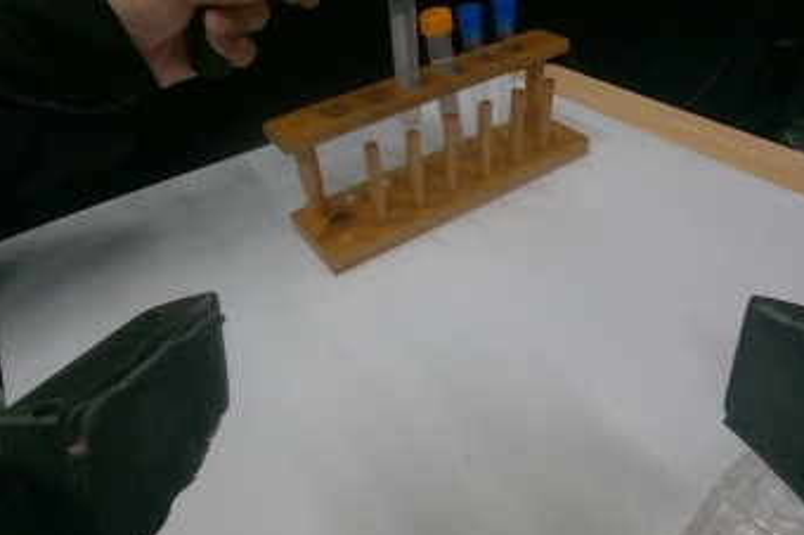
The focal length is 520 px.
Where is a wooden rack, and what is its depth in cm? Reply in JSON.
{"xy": [358, 221], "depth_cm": 36.0}
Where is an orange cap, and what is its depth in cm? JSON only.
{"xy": [438, 24], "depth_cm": 33.1}
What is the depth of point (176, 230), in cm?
39.5
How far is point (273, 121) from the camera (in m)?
0.327
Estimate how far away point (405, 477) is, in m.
0.235
